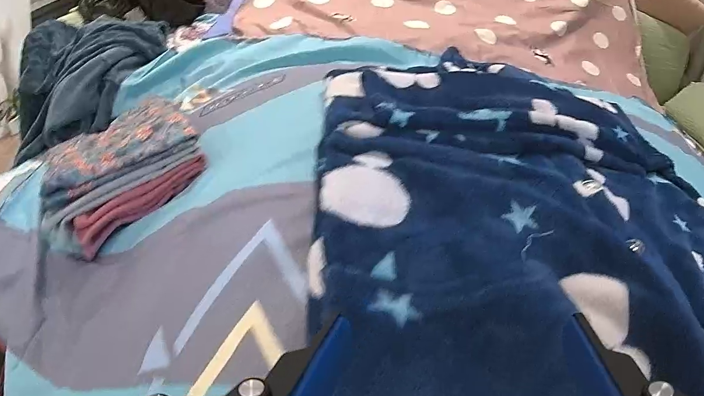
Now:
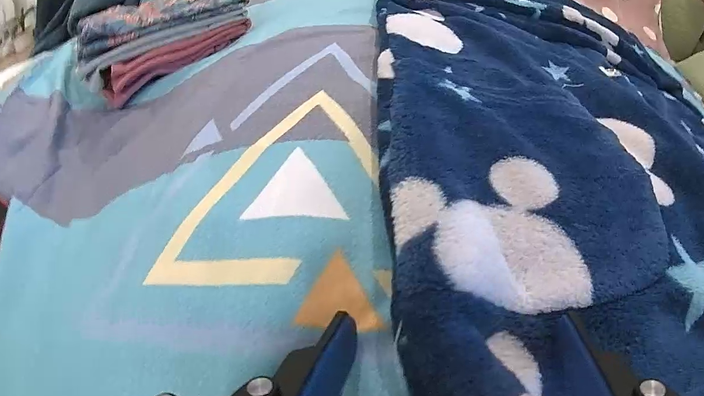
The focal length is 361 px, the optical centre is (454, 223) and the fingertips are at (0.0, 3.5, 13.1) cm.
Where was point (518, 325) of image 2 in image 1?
out of view
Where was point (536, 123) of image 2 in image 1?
[488, 333]
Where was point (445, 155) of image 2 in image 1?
out of view
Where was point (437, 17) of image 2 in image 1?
[382, 161]
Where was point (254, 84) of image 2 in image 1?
[194, 283]
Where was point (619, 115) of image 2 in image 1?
[591, 269]
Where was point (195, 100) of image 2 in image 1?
[146, 287]
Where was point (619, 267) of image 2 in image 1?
out of view
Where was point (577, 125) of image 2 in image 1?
[537, 322]
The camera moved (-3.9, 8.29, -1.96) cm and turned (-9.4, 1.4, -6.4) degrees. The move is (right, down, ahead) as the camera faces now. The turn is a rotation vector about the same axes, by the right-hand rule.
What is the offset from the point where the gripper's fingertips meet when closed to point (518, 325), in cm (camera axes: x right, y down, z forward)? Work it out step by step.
Same point in image 1: out of view, so can't triangulate
Estimated depth: about 11.6 cm
Right of the camera = (x - centre x) * depth / focal length = (518 - 454) * 11.6 / 361 = 2.1 cm
Down from the camera = (y - centre y) * depth / focal length = (325 - 223) * 11.6 / 361 = 3.3 cm
From the fingertips = (right, down, depth) - fingertips = (2.1, 3.3, 11.6) - (0.0, 3.5, 13.1) = (2.1, -0.2, -1.5) cm
Is that point where the fingertips would close? maybe
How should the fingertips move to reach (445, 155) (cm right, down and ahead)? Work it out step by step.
Same point in image 1: out of view, so can't triangulate
Estimated depth: about 15.2 cm
Right of the camera = (x - centre x) * depth / focal length = (445 - 454) * 15.2 / 361 = -0.4 cm
Down from the camera = (y - centre y) * depth / focal length = (155 - 223) * 15.2 / 361 = -2.9 cm
From the fingertips = (right, down, depth) - fingertips = (-0.4, -2.9, 15.2) - (0.0, 3.5, 13.1) = (-0.4, -6.4, 2.1) cm
Is that point where the fingertips would close? no
